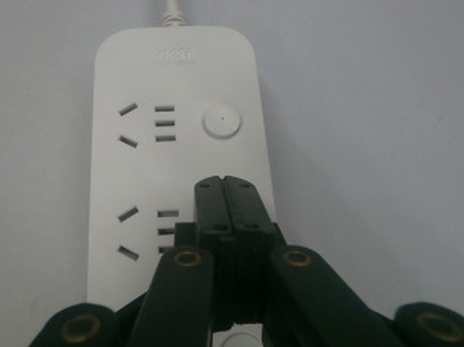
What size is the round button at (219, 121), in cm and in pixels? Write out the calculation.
Actual size ≈ 1.4 cm
Edges: (204, 121), (241, 121)
Size in pixels = 241 − 204 = 37 px
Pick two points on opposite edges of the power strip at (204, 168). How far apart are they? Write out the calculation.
Actual size ≈ 6.5 cm
Edges: (92, 166), (268, 170)
Size in pixels = √((268 − 92)² + (170 − 166)²) = 176 px
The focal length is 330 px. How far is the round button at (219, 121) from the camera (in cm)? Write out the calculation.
Distance from the camera = focal length × actual size ÷ size in pixels = 330 × 1.4 ÷ 37 = 12.5 cm
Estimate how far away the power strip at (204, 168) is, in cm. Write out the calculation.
Distance from the camera = focal length × actual size ÷ size in pixels = 330 × 6.5 ÷ 176 = 12.2 cm
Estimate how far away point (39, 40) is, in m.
0.17
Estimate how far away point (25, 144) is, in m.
0.16
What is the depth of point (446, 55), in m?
0.18
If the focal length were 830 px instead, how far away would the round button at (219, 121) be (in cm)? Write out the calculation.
Distance from the camera = focal length × actual size ÷ size in pixels = 830 × 1.4 ÷ 37 = 31.4 cm
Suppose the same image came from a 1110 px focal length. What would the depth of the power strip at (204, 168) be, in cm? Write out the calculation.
Distance from the camera = focal length × actual size ÷ size in pixels = 1110 × 6.5 ÷ 176 = 41.0 cm
